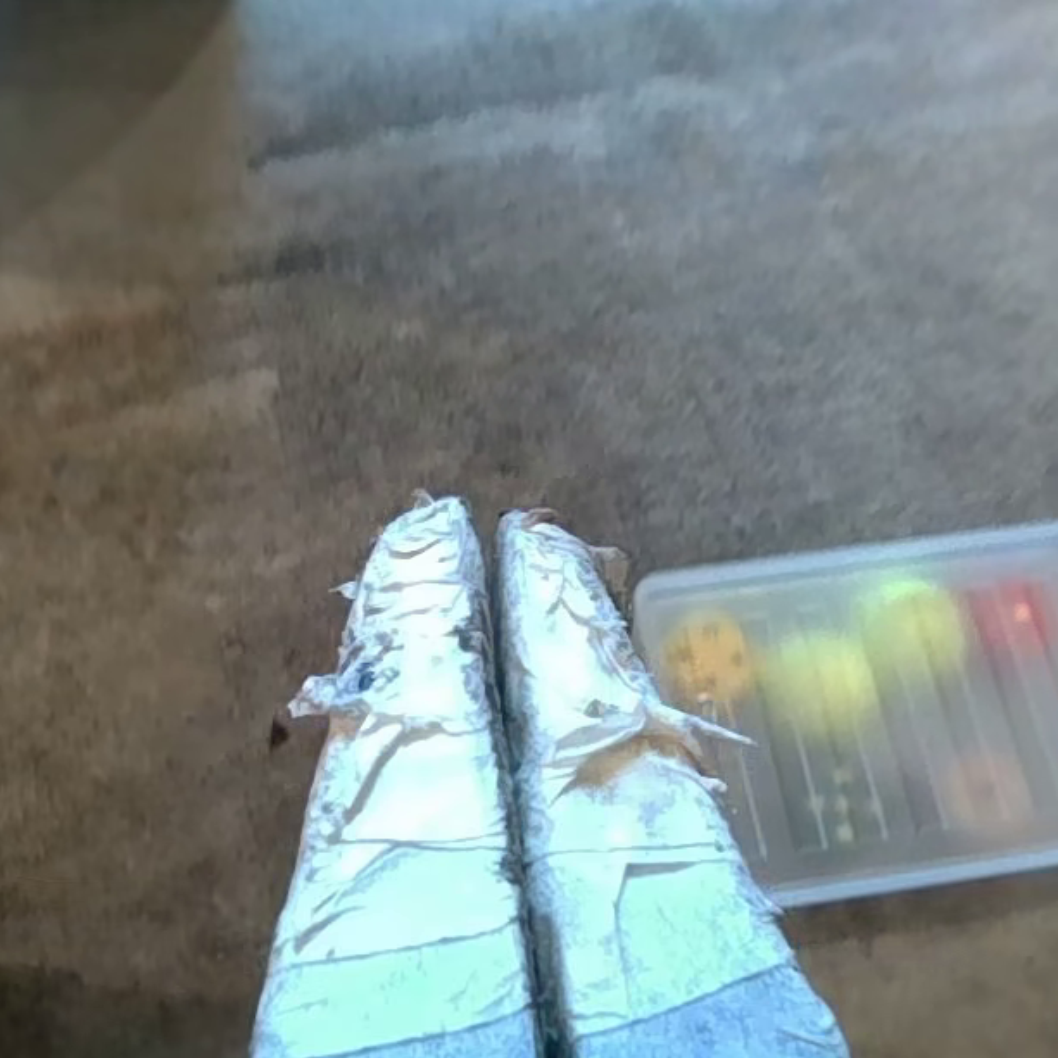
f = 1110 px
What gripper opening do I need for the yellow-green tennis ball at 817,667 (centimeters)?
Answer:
6.2 cm.
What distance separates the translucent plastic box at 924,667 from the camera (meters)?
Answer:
0.625 m.
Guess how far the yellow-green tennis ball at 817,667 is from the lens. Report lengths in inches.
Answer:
24.6 in.
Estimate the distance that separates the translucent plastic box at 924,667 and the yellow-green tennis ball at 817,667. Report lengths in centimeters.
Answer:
6.1 cm.
